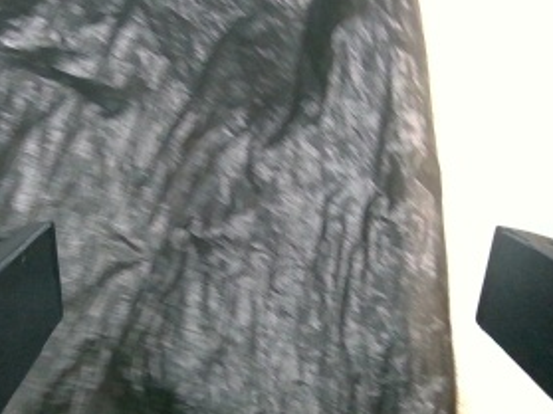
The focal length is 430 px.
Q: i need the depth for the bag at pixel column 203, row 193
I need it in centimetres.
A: The bag at pixel column 203, row 193 sits about 12.9 centimetres away.
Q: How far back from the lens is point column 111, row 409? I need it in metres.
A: Maybe 0.105 metres.
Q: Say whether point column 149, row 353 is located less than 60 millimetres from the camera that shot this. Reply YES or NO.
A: NO
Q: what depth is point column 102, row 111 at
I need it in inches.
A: Around 5.4 inches.
